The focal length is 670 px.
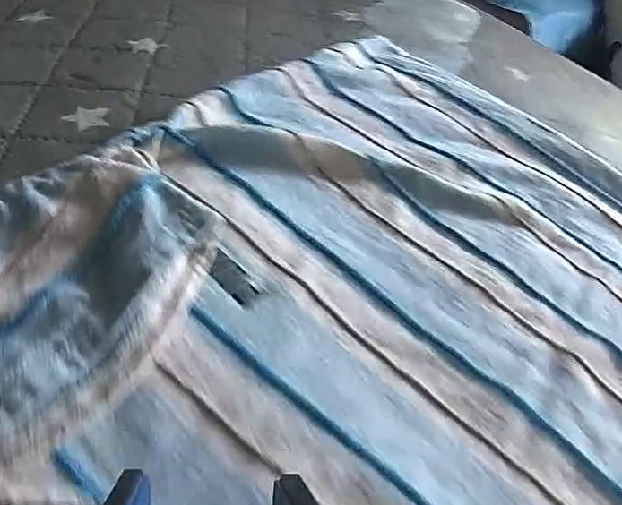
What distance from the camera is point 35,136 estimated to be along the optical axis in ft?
0.954

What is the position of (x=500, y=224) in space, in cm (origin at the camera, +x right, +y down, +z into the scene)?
(9.3, -1.5, 31.6)

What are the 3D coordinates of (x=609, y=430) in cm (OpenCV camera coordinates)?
(11.6, 6.3, 22.9)

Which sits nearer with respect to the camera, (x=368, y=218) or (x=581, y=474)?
(x=581, y=474)

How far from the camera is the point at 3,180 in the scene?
0.260 meters

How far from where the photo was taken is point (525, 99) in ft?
1.487

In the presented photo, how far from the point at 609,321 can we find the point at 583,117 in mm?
230

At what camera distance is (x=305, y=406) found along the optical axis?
0.666 feet

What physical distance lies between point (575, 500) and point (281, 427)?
10.3 centimetres

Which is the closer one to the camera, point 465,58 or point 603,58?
point 465,58

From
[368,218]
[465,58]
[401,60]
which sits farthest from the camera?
[465,58]

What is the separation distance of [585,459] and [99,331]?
0.172m

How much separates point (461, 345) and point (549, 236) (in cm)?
10.7

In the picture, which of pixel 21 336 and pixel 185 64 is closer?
pixel 21 336

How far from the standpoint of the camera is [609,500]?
0.203 meters

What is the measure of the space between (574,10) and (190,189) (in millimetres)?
1373

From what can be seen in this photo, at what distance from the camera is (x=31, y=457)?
0.163m

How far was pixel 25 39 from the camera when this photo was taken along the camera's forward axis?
0.371m

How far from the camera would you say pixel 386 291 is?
0.848 feet

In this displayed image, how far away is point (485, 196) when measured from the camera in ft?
1.064

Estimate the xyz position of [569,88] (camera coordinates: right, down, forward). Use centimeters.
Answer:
(21.2, -13.6, 50.3)

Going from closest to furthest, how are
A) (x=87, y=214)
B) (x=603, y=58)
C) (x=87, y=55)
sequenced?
(x=87, y=214) → (x=87, y=55) → (x=603, y=58)

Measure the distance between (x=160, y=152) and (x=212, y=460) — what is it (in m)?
0.149
